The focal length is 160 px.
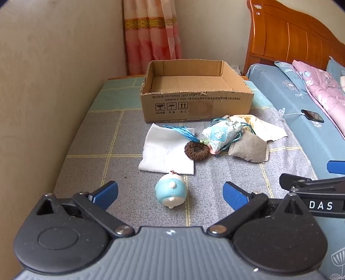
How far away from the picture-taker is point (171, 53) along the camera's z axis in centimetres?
87.4

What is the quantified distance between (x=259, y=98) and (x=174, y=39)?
0.69 metres

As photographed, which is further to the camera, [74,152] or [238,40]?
[238,40]

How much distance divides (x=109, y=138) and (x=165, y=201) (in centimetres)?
20.5

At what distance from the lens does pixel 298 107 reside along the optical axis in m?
0.63

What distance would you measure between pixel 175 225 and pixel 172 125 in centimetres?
22.1

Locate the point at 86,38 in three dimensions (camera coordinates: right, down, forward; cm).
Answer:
(-26.5, -33.5, 37.1)

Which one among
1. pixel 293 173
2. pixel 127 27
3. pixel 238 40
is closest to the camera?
pixel 293 173

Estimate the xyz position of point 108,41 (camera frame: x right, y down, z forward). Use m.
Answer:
(-0.268, -0.447, 0.550)

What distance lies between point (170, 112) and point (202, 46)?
1135 mm

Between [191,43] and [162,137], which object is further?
[191,43]

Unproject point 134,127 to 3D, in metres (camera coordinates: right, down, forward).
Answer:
(-0.082, -0.040, 0.364)

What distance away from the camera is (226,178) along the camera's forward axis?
26.8 cm

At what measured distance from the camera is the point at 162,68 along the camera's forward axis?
50.4 centimetres

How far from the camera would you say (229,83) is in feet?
1.51

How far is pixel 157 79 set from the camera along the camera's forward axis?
1.669 feet

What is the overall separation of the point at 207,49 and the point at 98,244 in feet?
4.75

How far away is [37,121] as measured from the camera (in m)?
0.23

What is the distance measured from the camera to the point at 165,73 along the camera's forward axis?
0.52 metres

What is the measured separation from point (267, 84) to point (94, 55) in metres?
1.00

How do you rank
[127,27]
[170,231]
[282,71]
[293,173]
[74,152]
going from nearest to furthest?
[170,231], [293,173], [74,152], [127,27], [282,71]

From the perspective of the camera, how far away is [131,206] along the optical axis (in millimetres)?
237

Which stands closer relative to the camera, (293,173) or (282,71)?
(293,173)
